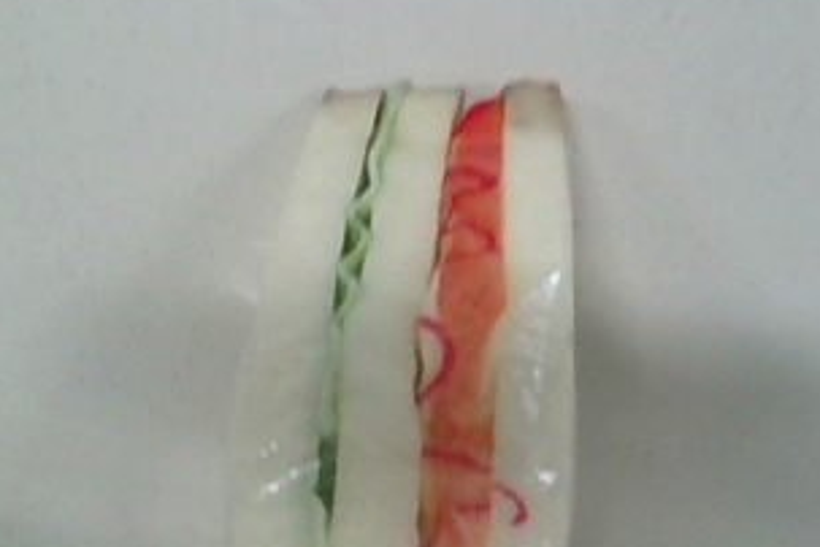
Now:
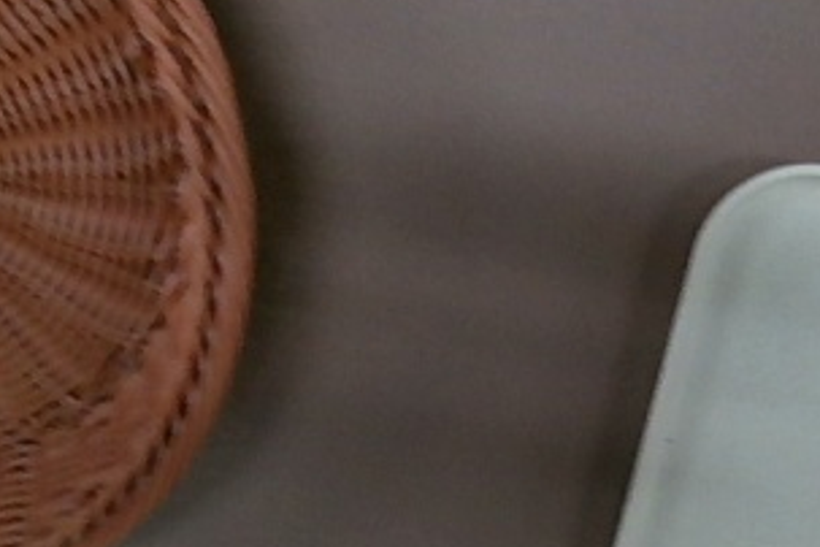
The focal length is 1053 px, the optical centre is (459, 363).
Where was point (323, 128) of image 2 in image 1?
out of view
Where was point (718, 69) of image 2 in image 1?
out of view
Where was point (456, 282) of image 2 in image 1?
out of view
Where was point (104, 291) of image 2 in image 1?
out of view
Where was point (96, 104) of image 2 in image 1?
out of view
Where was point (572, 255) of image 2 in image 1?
out of view
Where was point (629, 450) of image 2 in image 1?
out of view
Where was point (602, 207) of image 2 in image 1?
out of view
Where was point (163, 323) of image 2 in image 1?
out of view
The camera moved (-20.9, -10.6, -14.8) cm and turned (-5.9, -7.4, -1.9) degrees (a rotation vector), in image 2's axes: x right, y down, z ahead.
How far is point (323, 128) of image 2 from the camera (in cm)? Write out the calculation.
Match in image 1: out of view, so can't triangulate
Estimated depth: about 34.5 cm
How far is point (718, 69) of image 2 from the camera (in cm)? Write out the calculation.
Match in image 1: out of view, so can't triangulate
Estimated depth: about 32.3 cm
